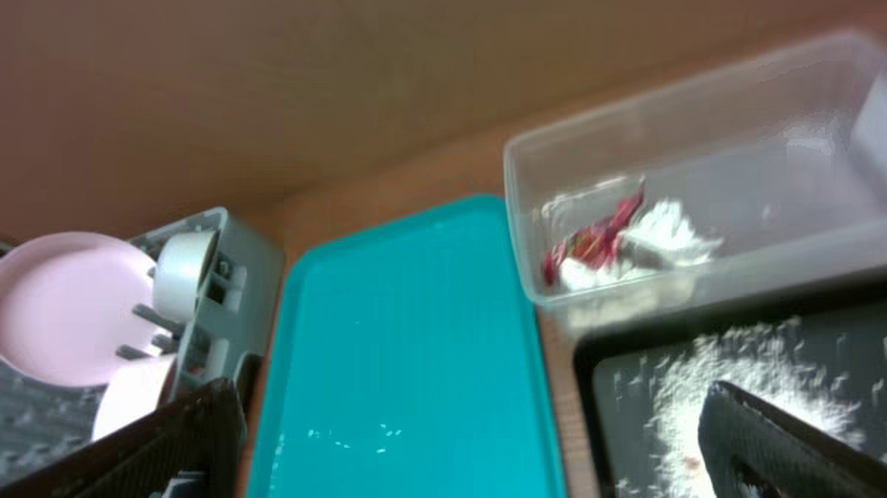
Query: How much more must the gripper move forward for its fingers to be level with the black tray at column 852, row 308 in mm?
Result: 241
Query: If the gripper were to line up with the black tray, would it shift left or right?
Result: right
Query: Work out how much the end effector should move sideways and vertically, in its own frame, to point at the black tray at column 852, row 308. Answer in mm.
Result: 296 right, 137 down
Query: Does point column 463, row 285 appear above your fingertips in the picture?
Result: yes
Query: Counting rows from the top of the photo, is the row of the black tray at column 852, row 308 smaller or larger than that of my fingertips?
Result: smaller
